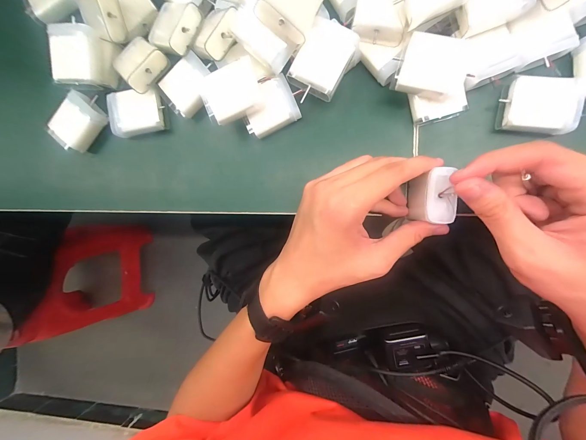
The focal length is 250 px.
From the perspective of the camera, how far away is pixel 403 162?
7.22 inches

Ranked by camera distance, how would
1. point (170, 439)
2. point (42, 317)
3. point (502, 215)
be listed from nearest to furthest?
point (502, 215) < point (170, 439) < point (42, 317)

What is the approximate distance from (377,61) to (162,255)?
1212 mm

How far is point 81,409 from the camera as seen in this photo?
4.524 feet

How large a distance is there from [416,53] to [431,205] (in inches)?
4.81

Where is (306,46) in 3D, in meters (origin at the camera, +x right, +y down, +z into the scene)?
(0.011, -0.141, 0.207)

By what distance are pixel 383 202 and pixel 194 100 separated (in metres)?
0.20

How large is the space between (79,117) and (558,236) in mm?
417

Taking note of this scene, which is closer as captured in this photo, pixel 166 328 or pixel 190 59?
pixel 190 59

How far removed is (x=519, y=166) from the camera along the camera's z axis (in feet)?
0.50

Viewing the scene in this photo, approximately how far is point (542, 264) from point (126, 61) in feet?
1.22

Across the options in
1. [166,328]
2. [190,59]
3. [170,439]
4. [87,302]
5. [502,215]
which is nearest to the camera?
[502,215]

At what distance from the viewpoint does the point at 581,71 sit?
20.6cm

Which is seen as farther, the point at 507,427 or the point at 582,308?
the point at 507,427

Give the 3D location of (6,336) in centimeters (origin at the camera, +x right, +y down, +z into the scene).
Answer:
(-70.7, 28.8, 62.8)

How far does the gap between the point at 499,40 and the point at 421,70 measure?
6.9 centimetres

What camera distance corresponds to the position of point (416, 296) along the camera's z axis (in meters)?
0.41

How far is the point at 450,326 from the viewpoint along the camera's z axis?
386 millimetres

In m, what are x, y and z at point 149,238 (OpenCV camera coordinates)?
(-0.588, 0.076, 1.041)

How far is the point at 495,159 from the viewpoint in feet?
0.52

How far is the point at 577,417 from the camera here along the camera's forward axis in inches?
9.50

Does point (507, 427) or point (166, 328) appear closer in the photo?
point (507, 427)

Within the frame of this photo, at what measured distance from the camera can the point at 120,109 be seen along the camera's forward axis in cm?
25.4
